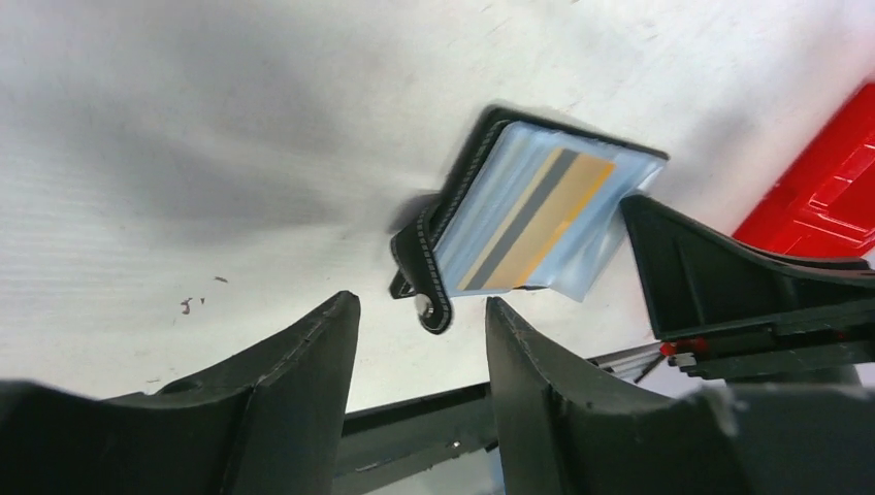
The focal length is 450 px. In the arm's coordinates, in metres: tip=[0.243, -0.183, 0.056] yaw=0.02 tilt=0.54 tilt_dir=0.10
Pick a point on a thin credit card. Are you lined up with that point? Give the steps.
Thin credit card: pixel (573, 174)
Spot straight below the gripper: (362, 218)
Offset right in the image: about 0.099 m
Offset up in the image: about -0.008 m (as if seen from straight overhead; perspective puts the point's pixel above the landing spot)
Image right, in the arm's axes = (cos(yaw), sin(yaw)) = (cos(0.02), sin(0.02)) = (1.000, 0.020)
Image up, in the arm's axes = (-sin(yaw), cos(yaw)) = (-0.020, 1.000)
Move = offset right * image right + offset up * image up = 0.099 * (1.000, 0.020) + (-0.008) * (-0.020, 1.000) = (0.099, -0.006) m
Target = tip + move = (0.243, -0.183) + (0.099, -0.006) = (0.342, -0.189) m
Length of the move = sqrt(0.099^2 + (-0.006)^2) = 0.099 m
Lined up (within 0.02 m)? 0.099 >= 0.02, so no
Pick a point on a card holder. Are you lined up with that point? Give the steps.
Card holder: pixel (417, 281)
Spot straight below the gripper: (362, 218)
Offset right in the image: about 0.010 m
Offset up in the image: about -0.018 m
Image right, in the arm's axes = (cos(yaw), sin(yaw)) = (cos(0.02), sin(0.02)) = (1.000, 0.020)
Image up, in the arm's axes = (-sin(yaw), cos(yaw)) = (-0.020, 1.000)
Move = offset right * image right + offset up * image up = 0.010 * (1.000, 0.020) + (-0.018) * (-0.020, 1.000) = (0.010, -0.018) m
Target = tip + move = (0.243, -0.183) + (0.010, -0.018) = (0.253, -0.201) m
Length of the move = sqrt(0.010^2 + (-0.018)^2) = 0.021 m
Lined up (within 0.02 m)? 0.021 >= 0.02, so no
